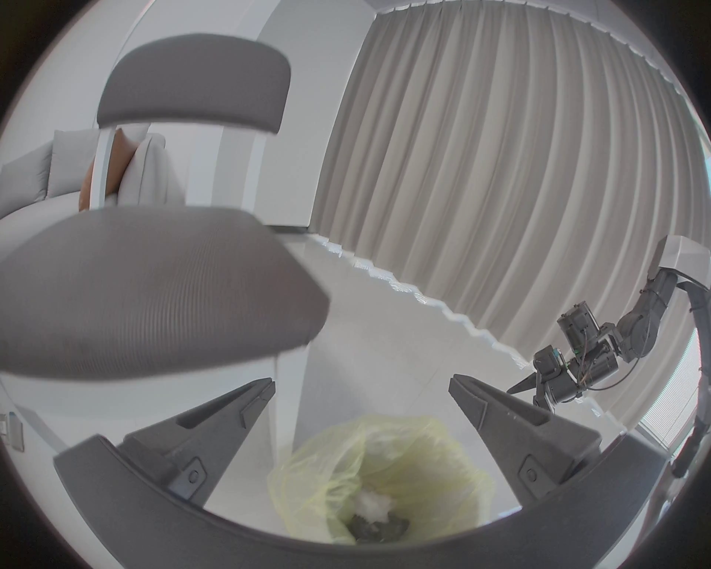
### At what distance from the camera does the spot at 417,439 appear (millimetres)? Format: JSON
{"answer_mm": 240}

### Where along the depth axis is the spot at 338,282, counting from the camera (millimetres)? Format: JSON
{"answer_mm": 1229}

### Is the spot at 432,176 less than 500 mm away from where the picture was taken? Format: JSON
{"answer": false}

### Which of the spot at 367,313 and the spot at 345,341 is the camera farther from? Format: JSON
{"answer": "spot at 367,313"}

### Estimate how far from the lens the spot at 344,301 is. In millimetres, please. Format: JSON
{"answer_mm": 1033}

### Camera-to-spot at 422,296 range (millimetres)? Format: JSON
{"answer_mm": 1355}

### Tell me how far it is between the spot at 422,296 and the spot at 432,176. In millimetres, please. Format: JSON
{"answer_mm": 856}

